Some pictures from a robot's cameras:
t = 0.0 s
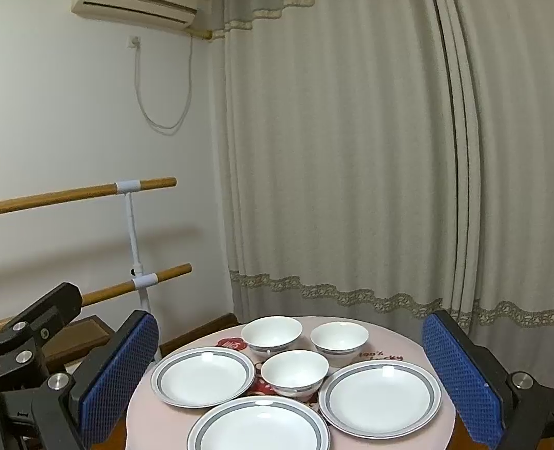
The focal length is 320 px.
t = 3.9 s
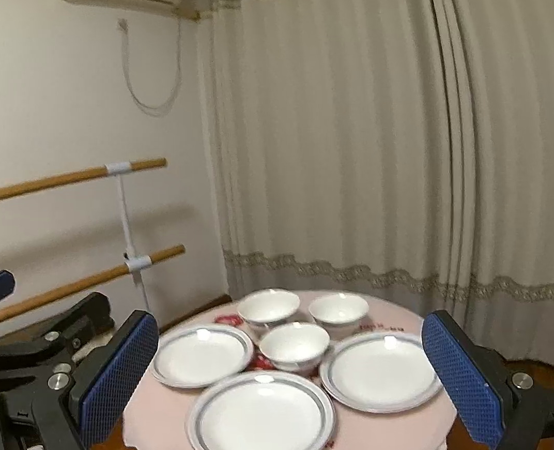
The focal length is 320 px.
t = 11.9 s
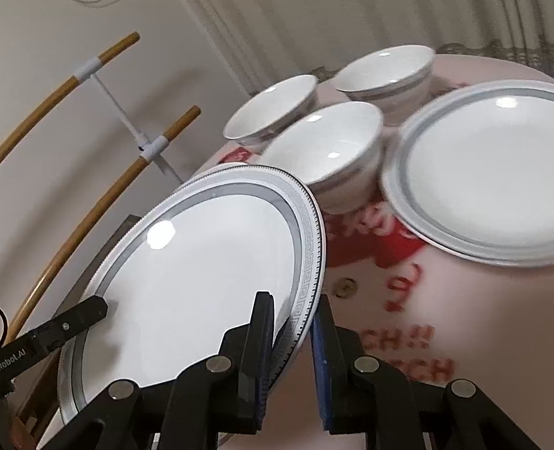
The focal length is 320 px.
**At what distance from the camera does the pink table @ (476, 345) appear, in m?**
0.14 meters

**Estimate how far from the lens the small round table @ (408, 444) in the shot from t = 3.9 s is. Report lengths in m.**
0.32 meters

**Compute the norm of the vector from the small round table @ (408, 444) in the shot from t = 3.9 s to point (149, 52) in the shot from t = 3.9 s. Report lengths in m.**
2.15 meters

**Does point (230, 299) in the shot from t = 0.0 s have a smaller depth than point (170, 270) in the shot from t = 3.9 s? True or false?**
false

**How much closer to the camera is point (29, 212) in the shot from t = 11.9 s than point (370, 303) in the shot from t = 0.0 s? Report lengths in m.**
0.42 meters

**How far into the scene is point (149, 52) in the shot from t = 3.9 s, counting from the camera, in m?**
1.66 meters

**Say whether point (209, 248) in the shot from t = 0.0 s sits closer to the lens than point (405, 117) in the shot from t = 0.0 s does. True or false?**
false

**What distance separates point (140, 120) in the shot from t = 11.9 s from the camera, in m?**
1.48 meters

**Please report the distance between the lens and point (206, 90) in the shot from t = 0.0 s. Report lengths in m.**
2.03 meters

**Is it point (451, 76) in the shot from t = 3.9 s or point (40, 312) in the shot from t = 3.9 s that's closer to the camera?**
point (451, 76) in the shot from t = 3.9 s

